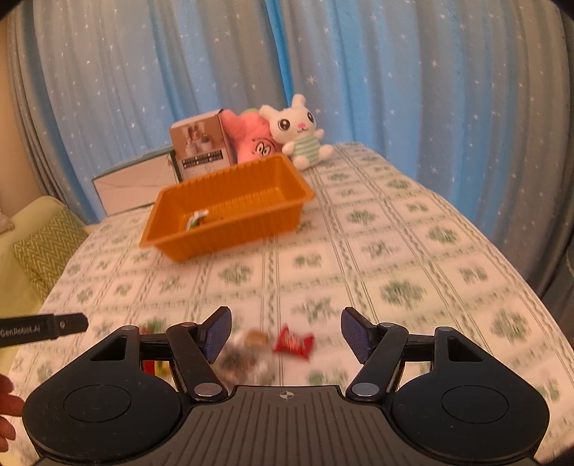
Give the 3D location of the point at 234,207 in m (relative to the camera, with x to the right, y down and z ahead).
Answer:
(-0.103, -0.080, 0.524)

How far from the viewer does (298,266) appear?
1.167 feet

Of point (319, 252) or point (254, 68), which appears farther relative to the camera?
point (254, 68)

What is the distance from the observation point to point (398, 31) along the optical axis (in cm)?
57.6

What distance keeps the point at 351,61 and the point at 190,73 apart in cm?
54.4

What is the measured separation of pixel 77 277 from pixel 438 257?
0.656 metres

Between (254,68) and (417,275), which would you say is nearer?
(417,275)

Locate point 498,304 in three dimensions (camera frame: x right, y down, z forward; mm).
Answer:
(240, 64, 228)

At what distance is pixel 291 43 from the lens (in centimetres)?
62.4

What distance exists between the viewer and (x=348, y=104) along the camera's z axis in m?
0.739

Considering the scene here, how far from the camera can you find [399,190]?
0.468m

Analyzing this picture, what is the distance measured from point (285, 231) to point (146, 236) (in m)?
0.222

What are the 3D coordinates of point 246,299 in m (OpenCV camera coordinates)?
(-0.048, 0.064, 0.322)

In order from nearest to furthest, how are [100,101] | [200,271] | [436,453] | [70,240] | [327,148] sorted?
[436,453] → [200,271] → [327,148] → [100,101] → [70,240]

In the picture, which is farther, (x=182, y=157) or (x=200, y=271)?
(x=182, y=157)

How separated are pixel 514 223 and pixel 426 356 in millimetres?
1189

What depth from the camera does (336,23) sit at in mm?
575

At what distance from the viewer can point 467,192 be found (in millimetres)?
847

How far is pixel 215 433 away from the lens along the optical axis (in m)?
0.042

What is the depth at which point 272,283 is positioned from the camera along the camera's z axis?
338 mm

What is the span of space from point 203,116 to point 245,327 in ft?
1.801

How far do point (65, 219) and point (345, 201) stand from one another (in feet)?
4.495

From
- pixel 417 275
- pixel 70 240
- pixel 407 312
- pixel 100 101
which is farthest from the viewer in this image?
pixel 70 240
